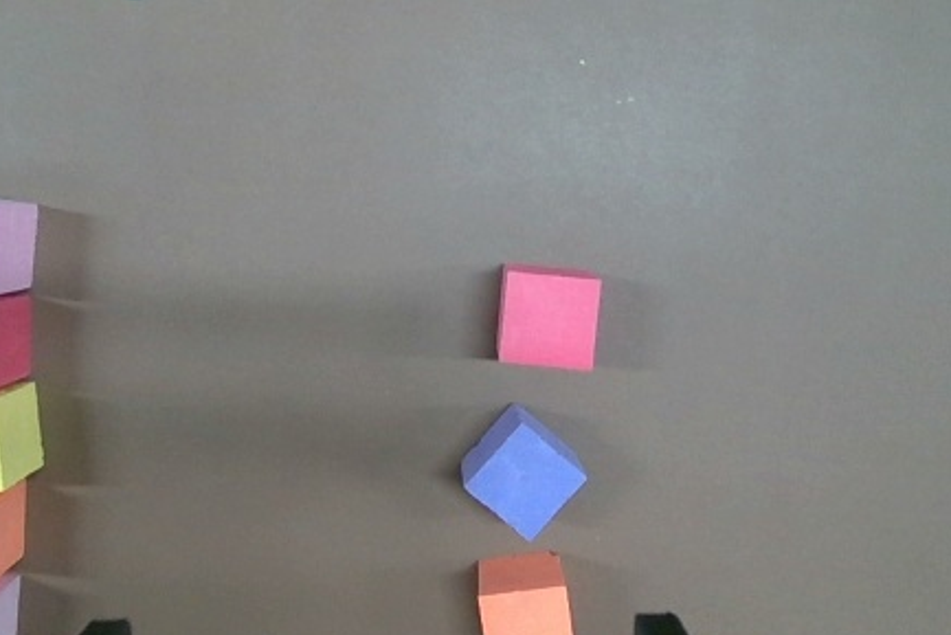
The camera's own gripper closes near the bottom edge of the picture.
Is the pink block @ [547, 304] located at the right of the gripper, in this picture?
Yes.

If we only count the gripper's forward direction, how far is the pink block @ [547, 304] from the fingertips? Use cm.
37.6 cm.

